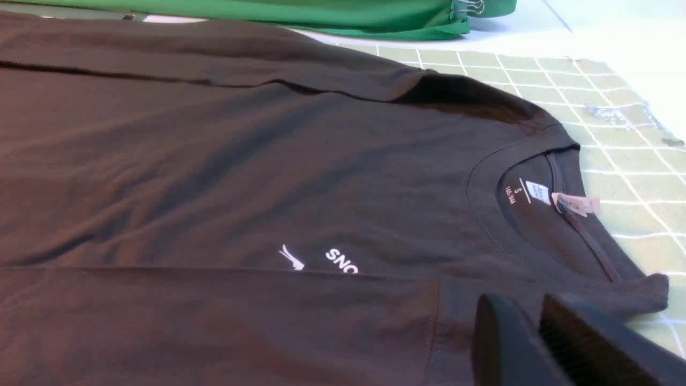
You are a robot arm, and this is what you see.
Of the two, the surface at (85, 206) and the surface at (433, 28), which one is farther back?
The surface at (433, 28).
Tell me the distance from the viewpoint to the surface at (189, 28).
52.2 centimeters.
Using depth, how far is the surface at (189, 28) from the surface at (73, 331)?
37.2 centimeters.
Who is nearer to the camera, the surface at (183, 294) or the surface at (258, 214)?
The surface at (183, 294).
